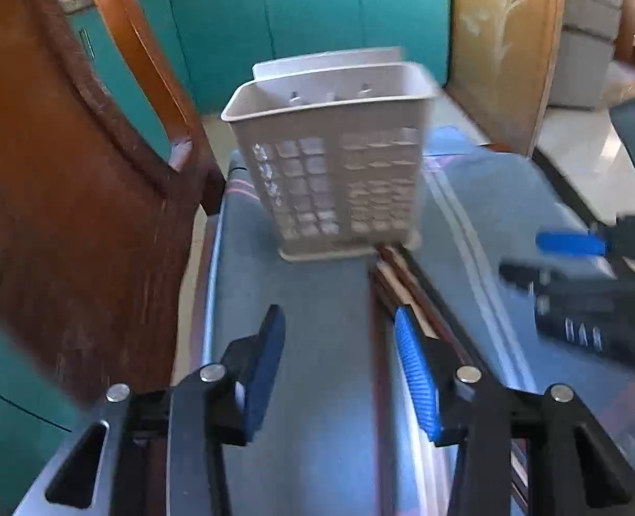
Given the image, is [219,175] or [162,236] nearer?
[162,236]

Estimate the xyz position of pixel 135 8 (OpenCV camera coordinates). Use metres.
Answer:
(-0.177, -0.226, 0.196)

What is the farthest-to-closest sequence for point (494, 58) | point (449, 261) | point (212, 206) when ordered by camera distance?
point (494, 58)
point (212, 206)
point (449, 261)

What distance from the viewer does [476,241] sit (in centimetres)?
28.8

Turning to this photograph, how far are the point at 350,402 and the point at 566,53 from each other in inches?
72.08

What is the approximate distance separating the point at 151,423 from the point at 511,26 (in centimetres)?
125.7

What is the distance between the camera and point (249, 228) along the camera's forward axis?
0.32 meters

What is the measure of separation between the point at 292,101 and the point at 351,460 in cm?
27.4

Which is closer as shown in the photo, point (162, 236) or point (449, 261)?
point (162, 236)

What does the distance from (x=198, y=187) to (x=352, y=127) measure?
0.594 ft

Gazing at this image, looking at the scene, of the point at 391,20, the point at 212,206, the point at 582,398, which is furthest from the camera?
the point at 391,20

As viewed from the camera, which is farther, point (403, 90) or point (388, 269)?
point (388, 269)

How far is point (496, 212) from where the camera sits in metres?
0.30

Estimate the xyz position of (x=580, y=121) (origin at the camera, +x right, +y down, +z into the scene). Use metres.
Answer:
(1.432, -0.718, 1.204)

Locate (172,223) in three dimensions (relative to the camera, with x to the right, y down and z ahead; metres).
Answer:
(-0.119, -0.027, 0.245)

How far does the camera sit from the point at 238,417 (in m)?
0.07

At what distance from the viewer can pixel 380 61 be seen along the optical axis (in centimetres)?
21.9

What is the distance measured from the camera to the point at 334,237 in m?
0.27

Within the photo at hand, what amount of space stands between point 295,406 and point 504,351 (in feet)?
0.55

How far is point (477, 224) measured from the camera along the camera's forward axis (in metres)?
0.30

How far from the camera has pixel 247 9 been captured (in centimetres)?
105.5

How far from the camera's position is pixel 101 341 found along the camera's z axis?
142 millimetres

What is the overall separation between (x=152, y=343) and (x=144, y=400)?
12.6cm
